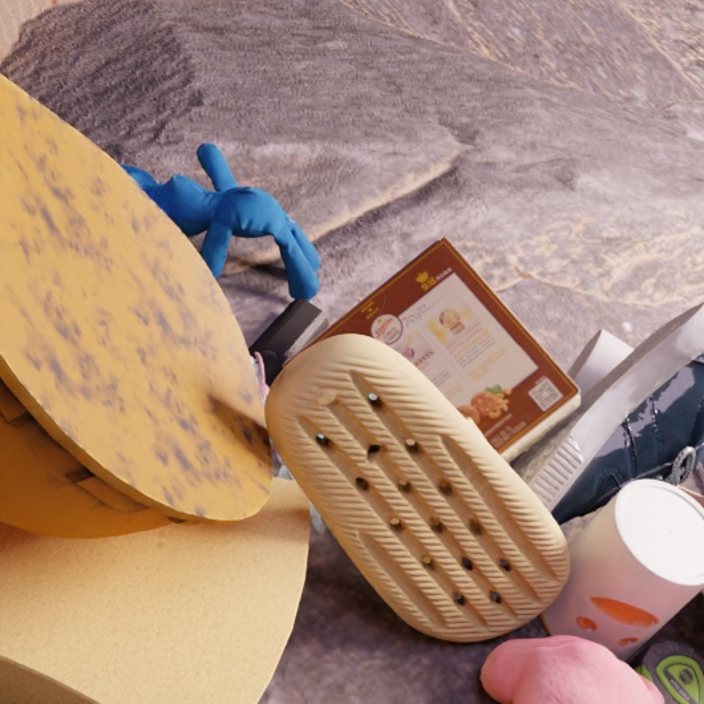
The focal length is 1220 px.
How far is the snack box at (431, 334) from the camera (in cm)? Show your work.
Edge pixels: (378, 287), (523, 453)
Real size parallel to the image plane: about 14.8 cm
Size in the image = sqrt((523 - 378)^2 + (453 - 287)^2) = 220 px
Depth = focal length * real size / size in the image = 1220 * 14.8 / 220 = 82.1 cm
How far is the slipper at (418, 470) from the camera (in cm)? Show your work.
Edge pixels: (291, 360), (527, 623)
Real size parallel to the image plane: about 21.0 cm
Size in the image = sqrt((527 - 291)^2 + (623 - 360)^2) = 353 px
Depth = focal length * real size / size in the image = 1220 * 21.0 / 353 = 72.6 cm
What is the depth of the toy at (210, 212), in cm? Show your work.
Edge pixels: (123, 166), (316, 294)
Real size parallel to the image plane: about 16.5 cm
Size in the image = sqrt((316 - 123)^2 + (294 - 166)^2) = 232 px
Depth = focal length * real size / size in the image = 1220 * 16.5 / 232 = 86.8 cm
